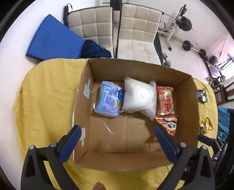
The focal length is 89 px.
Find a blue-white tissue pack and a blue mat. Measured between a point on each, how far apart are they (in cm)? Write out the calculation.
Blue-white tissue pack: at (109, 100), depth ≈ 23.9 cm
Blue mat: at (54, 38), depth ≈ 33.1 cm
Gap in the image plane ≈ 50.4 cm
Depth gap = 33.1 - 23.9 = 9.2 cm
Total distance = √(gap in the image plane² + depth gap²) = √(50.4² + 9.2²) = 51.2 cm
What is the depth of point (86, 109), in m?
0.230
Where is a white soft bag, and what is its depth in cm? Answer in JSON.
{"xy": [139, 97], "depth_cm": 22.6}
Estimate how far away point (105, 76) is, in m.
0.267
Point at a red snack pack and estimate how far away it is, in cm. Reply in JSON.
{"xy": [165, 99], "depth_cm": 25.6}
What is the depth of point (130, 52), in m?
0.726
